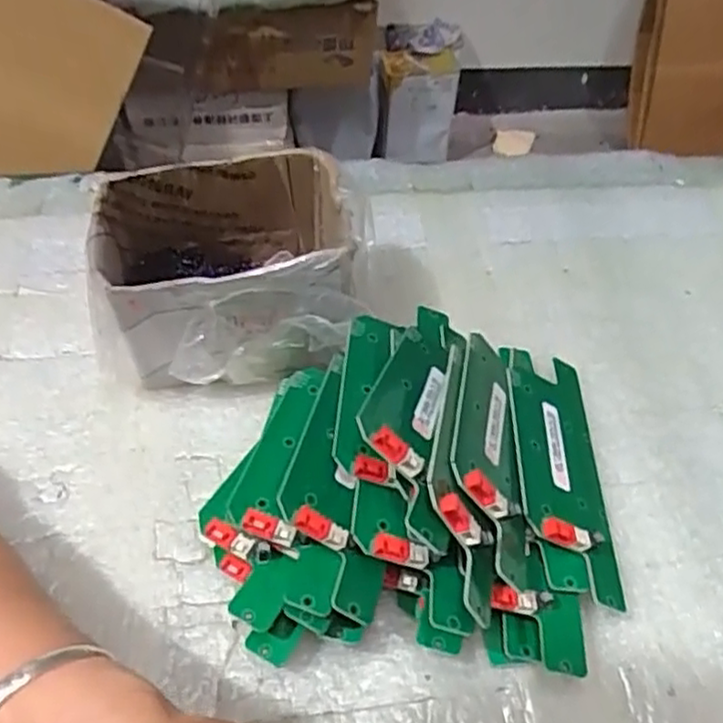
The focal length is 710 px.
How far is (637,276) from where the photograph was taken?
447 mm

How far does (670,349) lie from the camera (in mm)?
411

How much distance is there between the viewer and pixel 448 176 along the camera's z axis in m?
0.490

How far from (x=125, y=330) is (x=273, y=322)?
71 millimetres

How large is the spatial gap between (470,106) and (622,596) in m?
1.867

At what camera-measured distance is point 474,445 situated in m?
0.301

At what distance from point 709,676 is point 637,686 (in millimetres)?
32

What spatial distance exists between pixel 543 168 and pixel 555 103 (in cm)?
165.5

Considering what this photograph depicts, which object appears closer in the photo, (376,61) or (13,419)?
(13,419)

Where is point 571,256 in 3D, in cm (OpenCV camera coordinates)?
(13.5, -6.7, 45.5)

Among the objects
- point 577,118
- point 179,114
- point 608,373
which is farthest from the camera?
point 577,118

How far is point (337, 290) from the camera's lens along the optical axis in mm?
350

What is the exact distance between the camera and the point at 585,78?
1.928 meters

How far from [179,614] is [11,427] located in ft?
0.443

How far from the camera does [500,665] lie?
298mm

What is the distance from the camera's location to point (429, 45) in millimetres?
1765

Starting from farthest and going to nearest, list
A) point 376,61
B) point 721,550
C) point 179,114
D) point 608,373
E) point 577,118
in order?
point 577,118
point 376,61
point 179,114
point 608,373
point 721,550

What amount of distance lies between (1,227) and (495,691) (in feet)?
1.261

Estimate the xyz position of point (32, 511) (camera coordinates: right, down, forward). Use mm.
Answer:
(-155, 71, 334)

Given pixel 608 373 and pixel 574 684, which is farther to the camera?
pixel 608 373

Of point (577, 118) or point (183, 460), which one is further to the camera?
point (577, 118)

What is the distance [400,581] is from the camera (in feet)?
0.995

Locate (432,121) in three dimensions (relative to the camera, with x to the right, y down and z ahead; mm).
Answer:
(188, -638, 1891)
